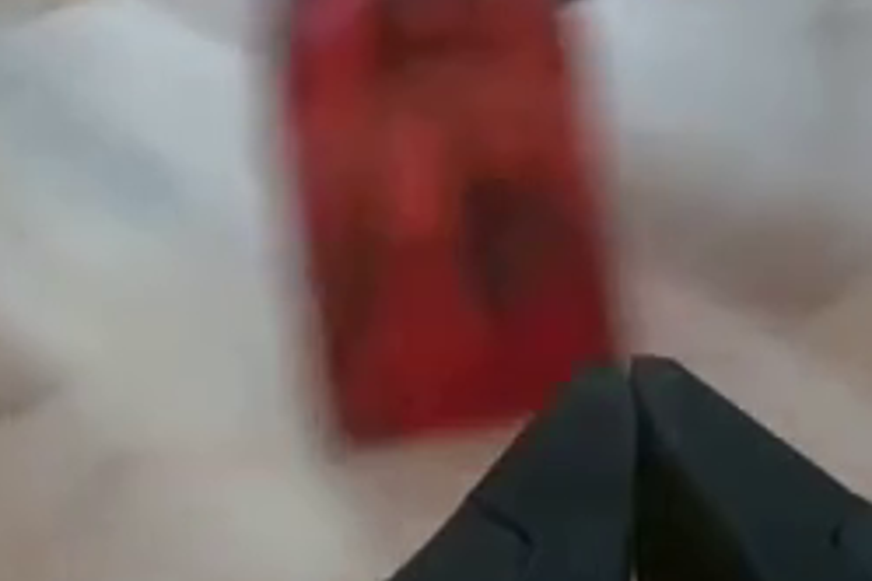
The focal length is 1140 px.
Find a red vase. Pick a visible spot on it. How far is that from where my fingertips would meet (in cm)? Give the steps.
Where the fingertips would meet: at (629, 399), depth ≈ 10.9 cm
Red vase: at (439, 152), depth ≈ 16.3 cm
Ahead = object depth − fingertip depth = 16.3 − 10.9 = 5.4 cm
Right of the fingertips ≈ -2.2 cm
Down from the fingertips ≈ -2.6 cm
Total distance = √(ahead² + right² + down²) = √(5.4² + (-2.2)² + (-2.6)²) = 6.4 cm
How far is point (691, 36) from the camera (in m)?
0.303
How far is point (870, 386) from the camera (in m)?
0.185
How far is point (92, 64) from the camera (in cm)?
32.1
